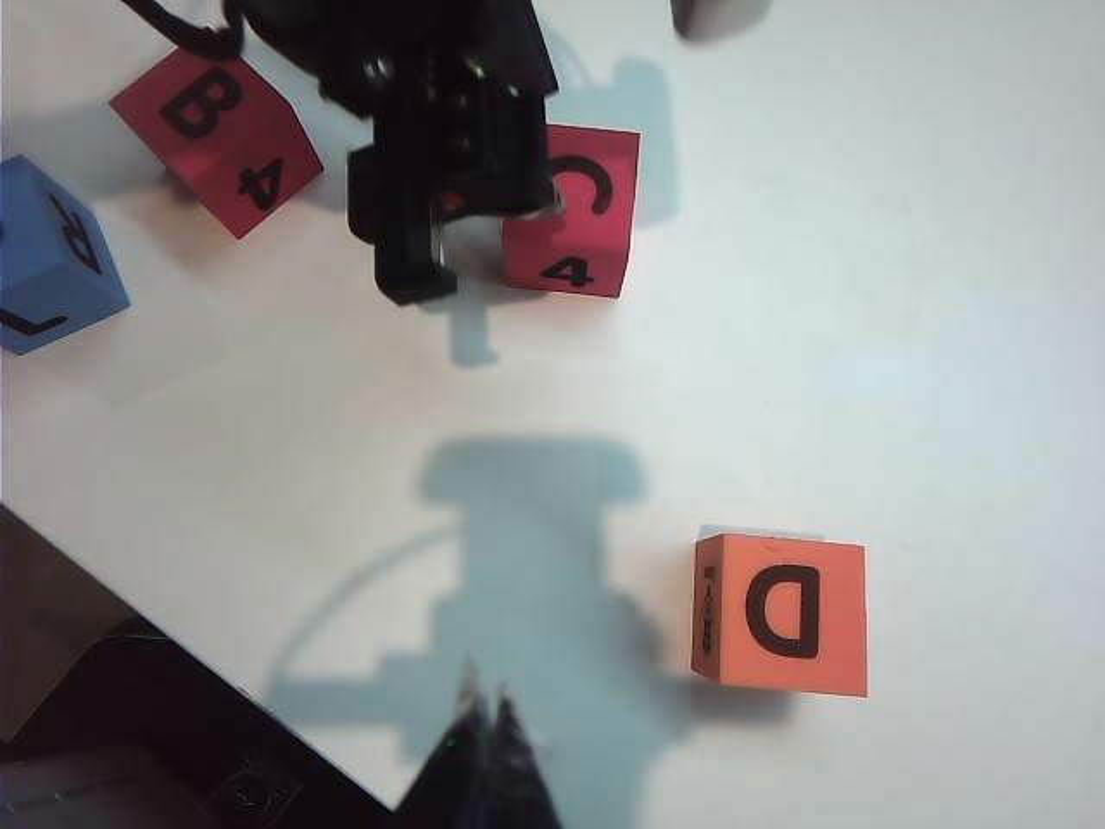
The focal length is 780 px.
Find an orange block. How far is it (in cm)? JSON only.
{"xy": [781, 603], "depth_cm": 27.2}
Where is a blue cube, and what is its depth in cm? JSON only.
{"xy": [59, 277], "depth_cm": 30.0}
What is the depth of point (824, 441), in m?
0.337
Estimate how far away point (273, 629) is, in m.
0.314
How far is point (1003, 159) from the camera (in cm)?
36.9
